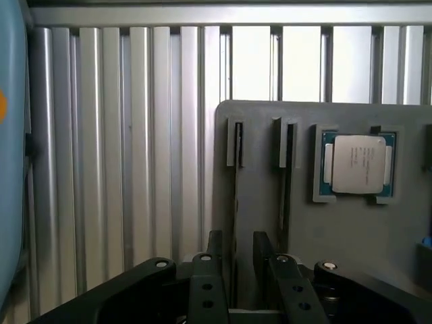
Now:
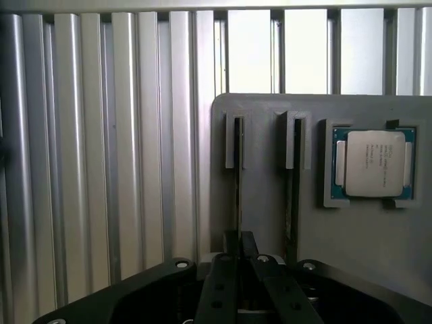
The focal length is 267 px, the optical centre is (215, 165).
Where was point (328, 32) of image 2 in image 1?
[321, 46]
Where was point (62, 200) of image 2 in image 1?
[83, 191]
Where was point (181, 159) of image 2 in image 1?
[189, 157]
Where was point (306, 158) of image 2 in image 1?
[298, 158]
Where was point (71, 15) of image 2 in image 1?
[94, 29]
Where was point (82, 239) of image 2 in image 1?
[100, 226]
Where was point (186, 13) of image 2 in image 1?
[196, 28]
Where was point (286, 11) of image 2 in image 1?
[284, 27]
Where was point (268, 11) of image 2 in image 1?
[268, 27]
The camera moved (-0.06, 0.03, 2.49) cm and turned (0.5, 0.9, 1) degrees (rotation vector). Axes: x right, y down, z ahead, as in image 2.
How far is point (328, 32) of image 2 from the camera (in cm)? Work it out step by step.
Same point in image 1: (321, 46)
Lens distortion: small
Corrected for the turn = (321, 46) rotated by (-0.5, -0.9, -1) degrees = (314, 48)
Shift in y = 48 - 32 = 16 px
Pixels from centre = 48 - 165 = -117 px
Depth = (focal length × move down - pixels from centre × move ahead) / shift = (267 × 0.03 - (-117) × 2.49) / 16 = (8.01 - (-291.33)) / 16 = 299.34 / 16 = 18.7 cm
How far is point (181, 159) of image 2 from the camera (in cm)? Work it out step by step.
Same point in image 1: (189, 157)
Lens distortion: small
Corrected for the turn = (189, 157) rotated by (-0.5, -0.9, -1) degrees = (185, 160)
Shift in x = 185 - 181 = 4 px, too small to triangulate
Estimated depth ≈ 18.8 cm
